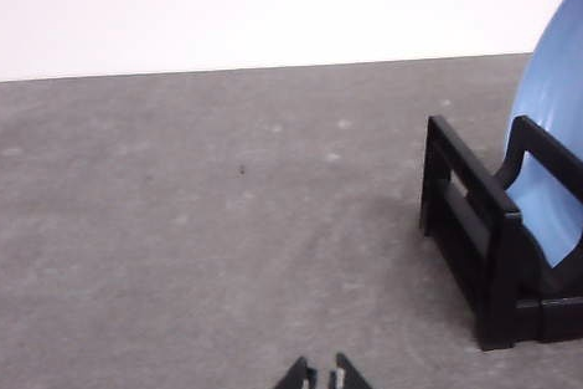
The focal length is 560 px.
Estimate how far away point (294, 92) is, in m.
0.622
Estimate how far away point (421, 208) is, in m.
0.381
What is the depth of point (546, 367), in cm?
27.5
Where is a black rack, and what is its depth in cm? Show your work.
Pixel: (524, 300)
Opposite edges: (547, 132), (571, 338)
Size in pixels = sqrt((571 - 547)^2 + (338 - 132)^2) = 207 px
Real size ≈ 11.1 cm
Depth = focal length * real size / size in pixels = 560 * 11.1 / 207 = 30.0 cm
